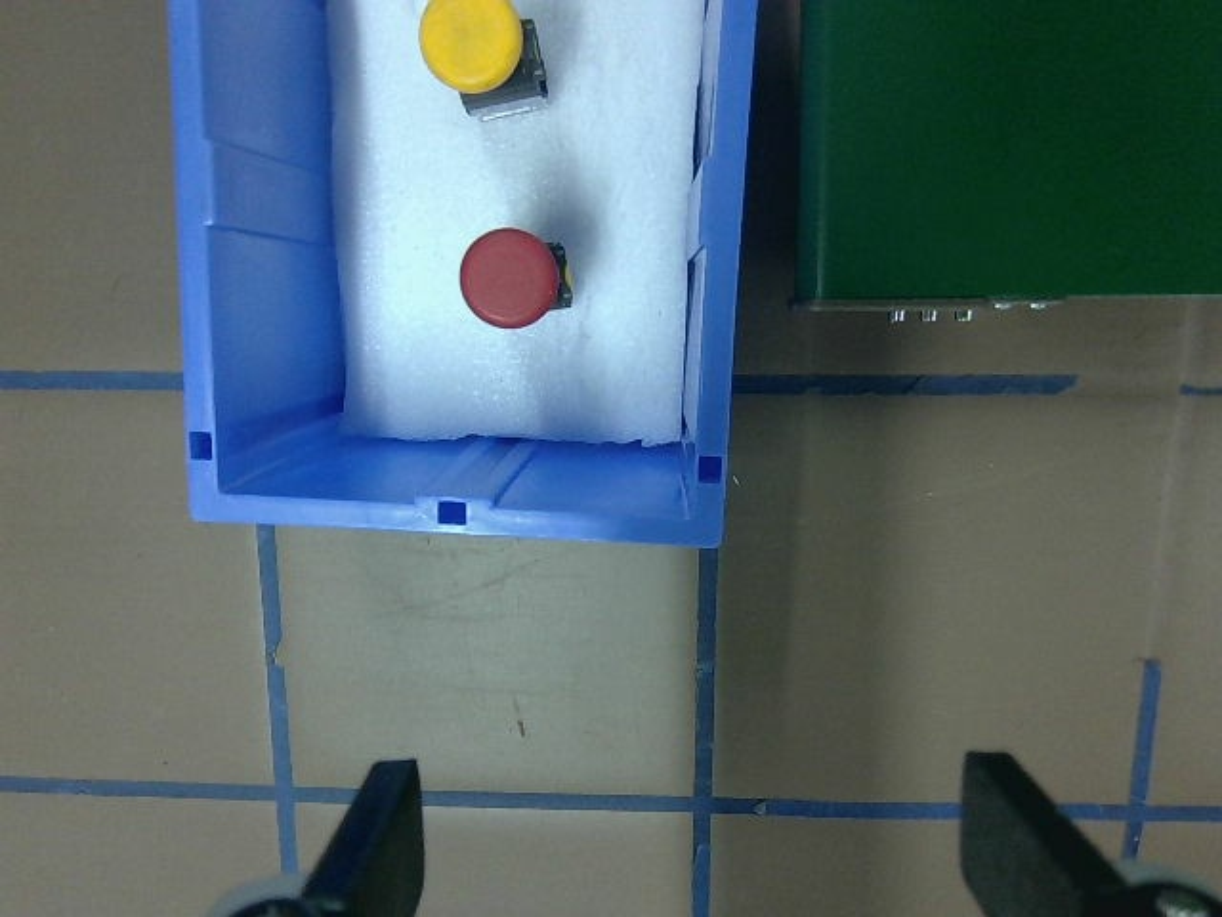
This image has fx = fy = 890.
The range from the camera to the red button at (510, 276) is 337 millimetres.
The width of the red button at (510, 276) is 38 millimetres.
